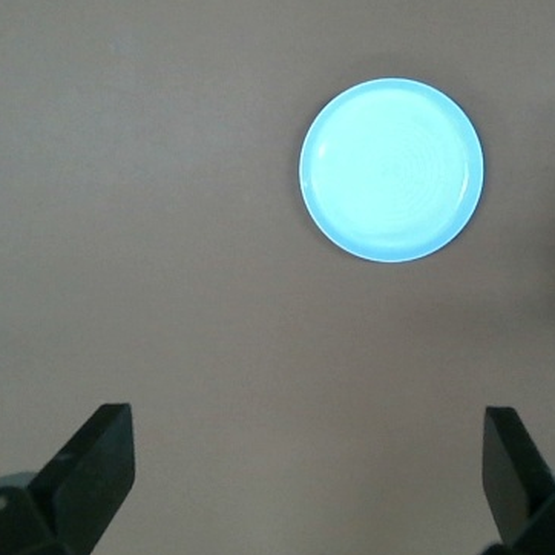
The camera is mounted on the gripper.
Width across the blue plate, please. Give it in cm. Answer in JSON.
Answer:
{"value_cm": 18.5}
